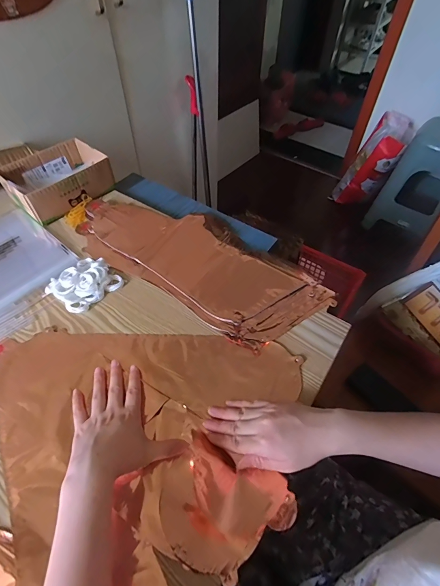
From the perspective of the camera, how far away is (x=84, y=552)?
0.878 ft

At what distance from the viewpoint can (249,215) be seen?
3.322ft

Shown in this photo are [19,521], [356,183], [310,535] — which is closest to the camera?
[19,521]

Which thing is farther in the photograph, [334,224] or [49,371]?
[334,224]

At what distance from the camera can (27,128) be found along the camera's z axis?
0.769 metres

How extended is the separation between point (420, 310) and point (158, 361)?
675 mm

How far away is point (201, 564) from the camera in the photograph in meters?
0.319

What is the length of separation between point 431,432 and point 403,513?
7.11 inches

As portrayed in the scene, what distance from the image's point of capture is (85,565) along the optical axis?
0.262m

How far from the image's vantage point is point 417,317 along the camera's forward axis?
0.796 metres

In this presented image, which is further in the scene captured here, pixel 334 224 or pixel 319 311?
pixel 334 224

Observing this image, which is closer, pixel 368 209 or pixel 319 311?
pixel 319 311

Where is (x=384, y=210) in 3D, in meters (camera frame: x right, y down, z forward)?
(0.924, -0.466, 1.784)

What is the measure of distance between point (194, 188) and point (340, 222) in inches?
44.14

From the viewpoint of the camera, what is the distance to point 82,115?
849 millimetres

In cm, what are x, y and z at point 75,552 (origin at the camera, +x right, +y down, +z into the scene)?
(-12.2, 21.8, 26.6)

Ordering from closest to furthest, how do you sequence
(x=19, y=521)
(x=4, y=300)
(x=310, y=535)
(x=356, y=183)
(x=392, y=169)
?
(x=19, y=521) → (x=310, y=535) → (x=4, y=300) → (x=392, y=169) → (x=356, y=183)

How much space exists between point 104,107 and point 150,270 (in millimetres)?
615

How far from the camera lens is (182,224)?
634 mm

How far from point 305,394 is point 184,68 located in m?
1.049

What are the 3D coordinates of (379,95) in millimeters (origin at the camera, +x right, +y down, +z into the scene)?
(835, -1035, 1662)

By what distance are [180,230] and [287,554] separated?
21.45 inches

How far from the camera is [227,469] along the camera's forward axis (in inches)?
14.37
